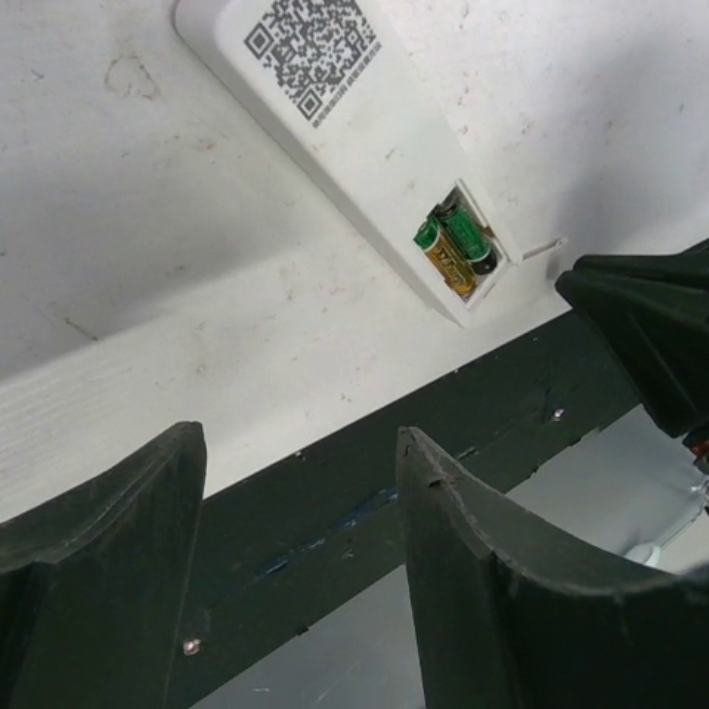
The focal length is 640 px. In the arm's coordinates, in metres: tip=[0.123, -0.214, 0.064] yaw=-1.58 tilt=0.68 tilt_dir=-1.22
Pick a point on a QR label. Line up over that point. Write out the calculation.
QR label: at (313, 43)
Spot straight below the gripper: (185, 323)
Gap right in the picture ~ 0.030 m
Gap up in the picture ~ 0.075 m
Picture right, in the arm's axes = (cos(yaw), sin(yaw)) = (cos(-1.58), sin(-1.58)) = (-0.009, -1.000)
Picture up, in the arm's axes = (-sin(yaw), cos(yaw)) = (1.000, -0.009)
Move = gap right * picture right + gap up * picture up = 0.030 * (-0.009, -1.000) + 0.075 * (1.000, -0.009) = (0.075, -0.031) m
Goal = tip + move = (0.123, -0.214) + (0.075, -0.031) = (0.198, -0.245) m
Length of the move = sqrt(0.075**2 + (-0.031)**2) = 0.081 m
Already lined up (within 0.02 m)? 0.081 >= 0.02, so no
